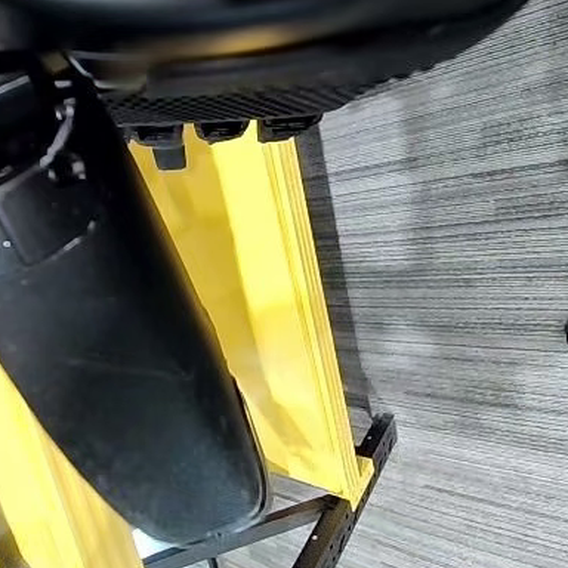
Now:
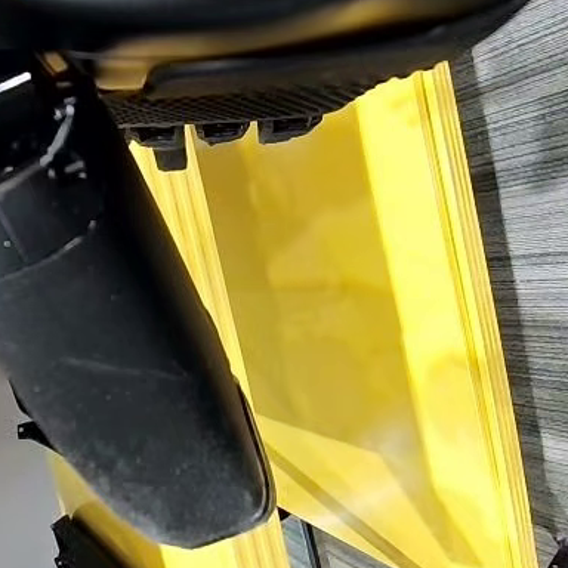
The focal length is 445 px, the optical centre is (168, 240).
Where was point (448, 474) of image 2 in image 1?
[279, 367]
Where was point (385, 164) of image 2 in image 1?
hidden
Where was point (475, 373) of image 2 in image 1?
[295, 274]
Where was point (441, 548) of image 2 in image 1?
[277, 434]
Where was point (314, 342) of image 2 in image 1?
hidden
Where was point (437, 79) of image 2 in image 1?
hidden
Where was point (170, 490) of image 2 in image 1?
moved
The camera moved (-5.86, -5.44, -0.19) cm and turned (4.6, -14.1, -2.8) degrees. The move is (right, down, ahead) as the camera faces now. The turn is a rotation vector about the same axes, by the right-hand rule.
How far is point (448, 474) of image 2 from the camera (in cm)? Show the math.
Same point in image 1: (279, 367)
Lens distortion: small
Without the rotation = (279, 367) rotated by (-4.6, 14.1, 2.8) degrees = (403, 431)
Disparity in x = 403 - 448 = -45 px
Pixels from centre = 403 - 168 = 235 px
Depth = (focal length * move right - pixels from centre * move ahead) / disparity = (445 * (-5.86) - 235 * (-0.19)) / (-45) = (-2607.7 - (-44.65)) / (-45) = -2563.05 / (-45) = 57.0 cm
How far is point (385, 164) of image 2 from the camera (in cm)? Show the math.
Same point in image 1: hidden, so can't triangulate
Estimated depth ≈ 53.1 cm
